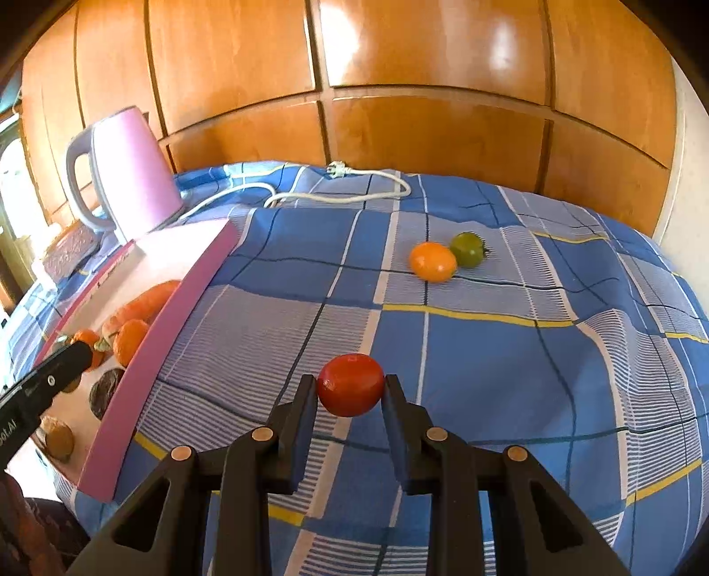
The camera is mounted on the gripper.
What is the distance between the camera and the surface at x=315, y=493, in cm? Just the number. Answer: 11.0
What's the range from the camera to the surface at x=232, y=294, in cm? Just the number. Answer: 22.9
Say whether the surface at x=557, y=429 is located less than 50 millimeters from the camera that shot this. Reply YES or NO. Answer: NO
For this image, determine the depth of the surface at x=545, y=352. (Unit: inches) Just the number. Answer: 6.2
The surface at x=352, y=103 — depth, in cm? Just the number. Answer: 35.8
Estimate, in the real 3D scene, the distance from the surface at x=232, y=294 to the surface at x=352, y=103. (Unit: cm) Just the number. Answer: 36.7
